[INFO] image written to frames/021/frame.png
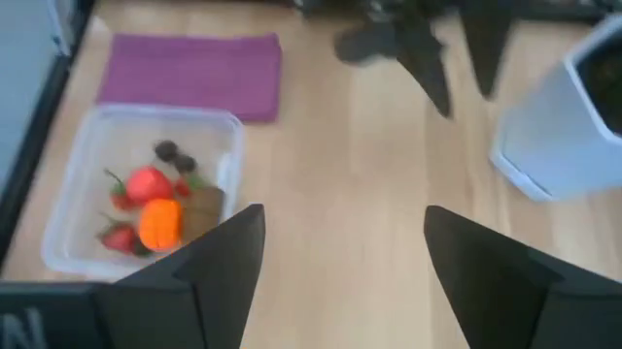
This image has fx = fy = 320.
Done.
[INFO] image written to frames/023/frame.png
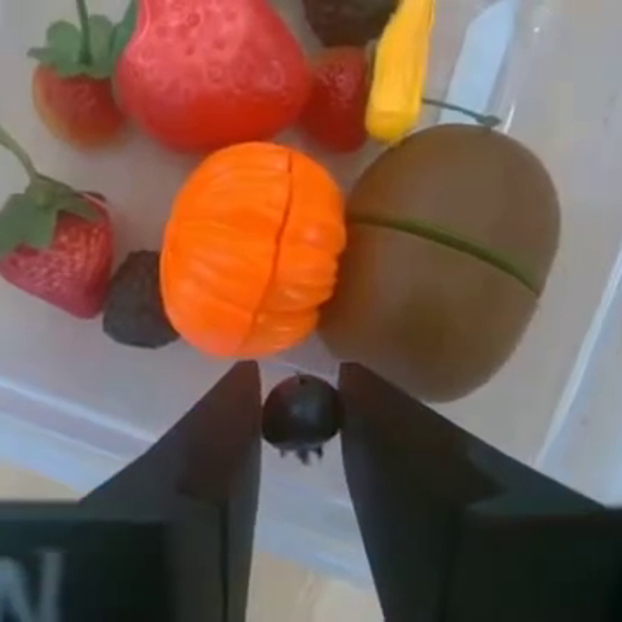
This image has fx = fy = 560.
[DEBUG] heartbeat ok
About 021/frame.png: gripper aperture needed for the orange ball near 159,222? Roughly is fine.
4 centimetres
